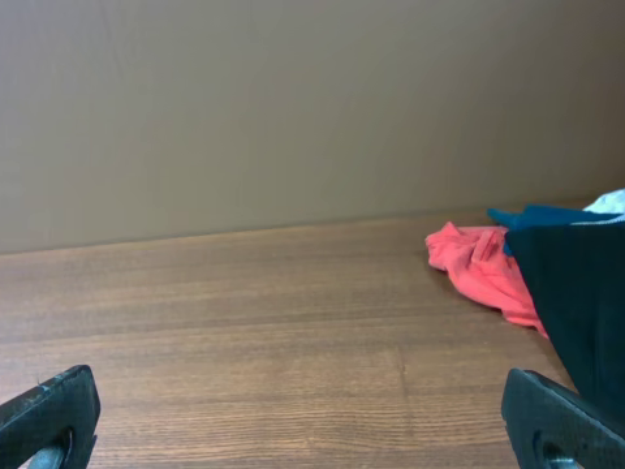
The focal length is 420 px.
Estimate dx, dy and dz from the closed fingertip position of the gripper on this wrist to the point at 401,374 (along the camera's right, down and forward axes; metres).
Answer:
(0.074, 0.081, 0.253)

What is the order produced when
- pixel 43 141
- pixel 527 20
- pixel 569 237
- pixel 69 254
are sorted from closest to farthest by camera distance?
1. pixel 569 237
2. pixel 527 20
3. pixel 43 141
4. pixel 69 254

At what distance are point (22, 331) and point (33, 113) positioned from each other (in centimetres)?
28.4

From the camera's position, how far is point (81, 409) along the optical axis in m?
0.087

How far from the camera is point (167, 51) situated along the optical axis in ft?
1.681

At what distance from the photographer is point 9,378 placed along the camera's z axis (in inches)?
15.33

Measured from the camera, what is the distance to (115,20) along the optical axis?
0.494m

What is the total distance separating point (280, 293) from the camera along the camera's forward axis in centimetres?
47.3

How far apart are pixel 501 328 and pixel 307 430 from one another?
200 mm

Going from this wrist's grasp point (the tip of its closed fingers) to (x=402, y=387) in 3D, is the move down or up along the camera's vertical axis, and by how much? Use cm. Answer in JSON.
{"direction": "down", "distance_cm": 8.7}

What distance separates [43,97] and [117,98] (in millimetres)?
96

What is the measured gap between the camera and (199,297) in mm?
484

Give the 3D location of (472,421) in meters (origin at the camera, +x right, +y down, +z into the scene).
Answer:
(0.114, 0.133, 0.300)

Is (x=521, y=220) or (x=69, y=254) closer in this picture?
(x=521, y=220)

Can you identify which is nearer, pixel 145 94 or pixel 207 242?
pixel 145 94

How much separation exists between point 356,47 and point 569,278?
1.142ft

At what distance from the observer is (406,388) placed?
0.333 meters

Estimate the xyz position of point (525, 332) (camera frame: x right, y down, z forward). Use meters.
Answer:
(0.190, 0.088, 0.376)

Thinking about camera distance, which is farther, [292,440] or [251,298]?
[251,298]

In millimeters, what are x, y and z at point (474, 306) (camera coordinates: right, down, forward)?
(160, 71, 418)

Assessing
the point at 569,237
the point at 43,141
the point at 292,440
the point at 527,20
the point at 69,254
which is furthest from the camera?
the point at 69,254

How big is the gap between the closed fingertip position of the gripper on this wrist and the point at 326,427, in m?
0.239

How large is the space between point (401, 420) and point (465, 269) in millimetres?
197

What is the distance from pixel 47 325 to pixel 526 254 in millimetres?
515

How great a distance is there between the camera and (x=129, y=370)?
384 mm

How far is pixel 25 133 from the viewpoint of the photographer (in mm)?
560

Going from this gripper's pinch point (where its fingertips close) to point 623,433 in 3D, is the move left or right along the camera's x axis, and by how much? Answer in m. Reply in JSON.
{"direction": "right", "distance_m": 0.048}
